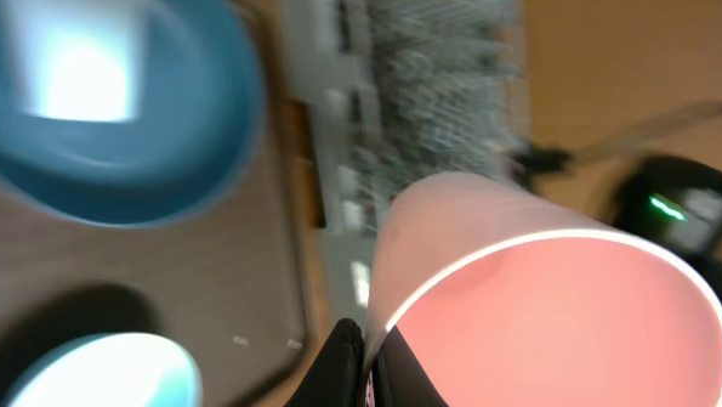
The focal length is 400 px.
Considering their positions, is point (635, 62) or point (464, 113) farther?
point (635, 62)

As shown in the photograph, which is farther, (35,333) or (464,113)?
(464,113)

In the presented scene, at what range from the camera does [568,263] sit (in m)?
0.12

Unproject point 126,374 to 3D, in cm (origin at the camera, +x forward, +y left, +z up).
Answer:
(30.6, 18.3, -13.3)

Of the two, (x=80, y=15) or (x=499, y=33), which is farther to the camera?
(x=499, y=33)

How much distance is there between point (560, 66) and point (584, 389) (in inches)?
34.75

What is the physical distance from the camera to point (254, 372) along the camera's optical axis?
1.351 ft

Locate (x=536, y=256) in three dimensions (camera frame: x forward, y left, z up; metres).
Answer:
(0.131, -0.059, -0.018)

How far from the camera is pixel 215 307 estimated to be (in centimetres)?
37.4

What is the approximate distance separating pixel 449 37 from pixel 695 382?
26.76 inches

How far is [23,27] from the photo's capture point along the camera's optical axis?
0.828 ft

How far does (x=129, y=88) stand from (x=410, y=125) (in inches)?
15.26

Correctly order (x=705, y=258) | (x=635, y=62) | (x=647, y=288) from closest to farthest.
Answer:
(x=647, y=288)
(x=705, y=258)
(x=635, y=62)

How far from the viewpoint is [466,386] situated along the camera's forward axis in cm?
12.4

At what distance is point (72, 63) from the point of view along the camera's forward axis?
0.28m

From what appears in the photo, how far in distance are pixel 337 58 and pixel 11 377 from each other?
354 mm

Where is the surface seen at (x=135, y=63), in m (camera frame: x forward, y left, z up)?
(0.308, 0.179, 0.110)

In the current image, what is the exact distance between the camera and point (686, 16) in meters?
0.70

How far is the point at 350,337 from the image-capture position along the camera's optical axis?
0.266 feet

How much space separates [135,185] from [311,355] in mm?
291

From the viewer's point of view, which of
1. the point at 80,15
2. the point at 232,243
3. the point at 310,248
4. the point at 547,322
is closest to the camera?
the point at 547,322

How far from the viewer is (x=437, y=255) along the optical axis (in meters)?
0.08

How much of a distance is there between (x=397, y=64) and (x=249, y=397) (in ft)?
1.52
